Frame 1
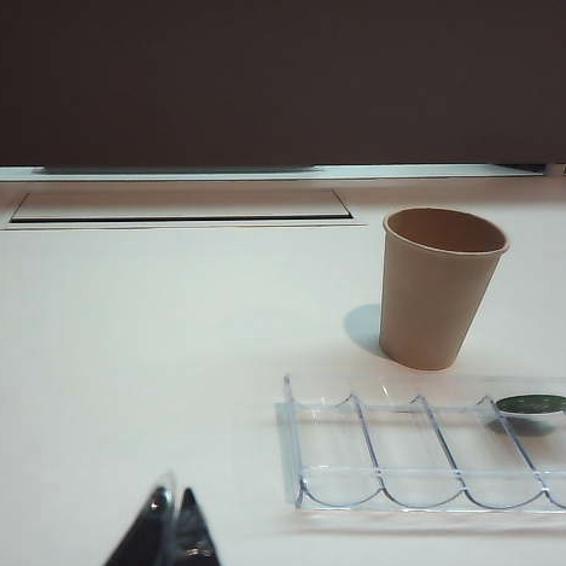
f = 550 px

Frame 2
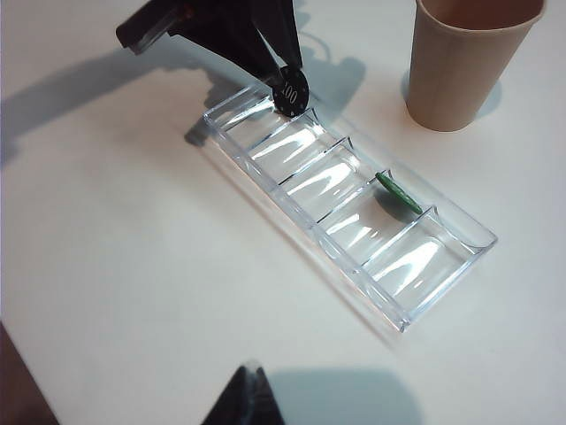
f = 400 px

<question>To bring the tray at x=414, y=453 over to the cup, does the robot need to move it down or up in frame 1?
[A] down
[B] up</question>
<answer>[B] up</answer>
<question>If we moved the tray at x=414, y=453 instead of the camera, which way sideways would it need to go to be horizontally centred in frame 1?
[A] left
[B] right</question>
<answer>[A] left</answer>
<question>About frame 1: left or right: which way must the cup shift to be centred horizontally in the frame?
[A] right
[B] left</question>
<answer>[B] left</answer>
